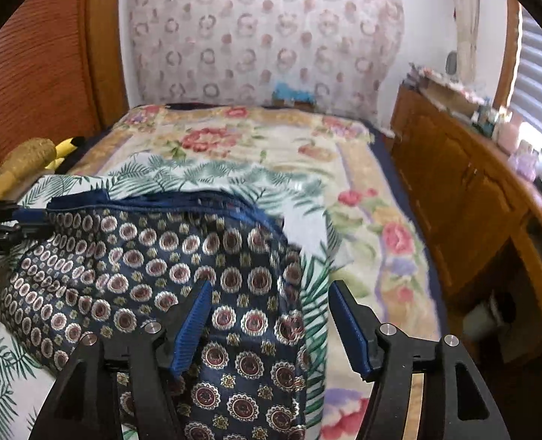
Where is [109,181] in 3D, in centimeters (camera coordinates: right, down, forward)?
(-22.6, -5.4, 26.2)

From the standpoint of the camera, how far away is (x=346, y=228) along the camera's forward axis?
0.593m

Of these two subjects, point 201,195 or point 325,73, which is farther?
point 325,73

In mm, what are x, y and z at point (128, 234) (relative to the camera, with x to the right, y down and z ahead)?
(-115, 11, 160)

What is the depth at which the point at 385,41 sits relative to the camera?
1.215 m

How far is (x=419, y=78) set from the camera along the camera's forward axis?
3.845 ft

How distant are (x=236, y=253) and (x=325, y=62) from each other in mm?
1869

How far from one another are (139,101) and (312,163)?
6.472 ft

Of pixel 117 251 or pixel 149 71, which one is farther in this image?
pixel 149 71

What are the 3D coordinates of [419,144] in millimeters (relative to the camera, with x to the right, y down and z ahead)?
(1018, -526, 1288)

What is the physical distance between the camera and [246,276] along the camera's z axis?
0.137m

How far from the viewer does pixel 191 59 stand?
1.511 metres

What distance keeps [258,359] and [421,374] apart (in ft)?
1.455

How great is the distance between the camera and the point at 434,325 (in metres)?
0.392

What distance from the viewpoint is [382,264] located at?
1.673 ft

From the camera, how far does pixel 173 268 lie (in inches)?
5.75

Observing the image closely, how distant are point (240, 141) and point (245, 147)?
2.28 inches

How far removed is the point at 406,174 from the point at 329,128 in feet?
2.762

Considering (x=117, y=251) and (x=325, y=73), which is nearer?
(x=117, y=251)

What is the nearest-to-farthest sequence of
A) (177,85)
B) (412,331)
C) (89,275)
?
(89,275) < (412,331) < (177,85)

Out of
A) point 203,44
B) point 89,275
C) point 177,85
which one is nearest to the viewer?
point 89,275

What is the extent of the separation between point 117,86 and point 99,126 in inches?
32.65

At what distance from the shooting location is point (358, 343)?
0.069 metres
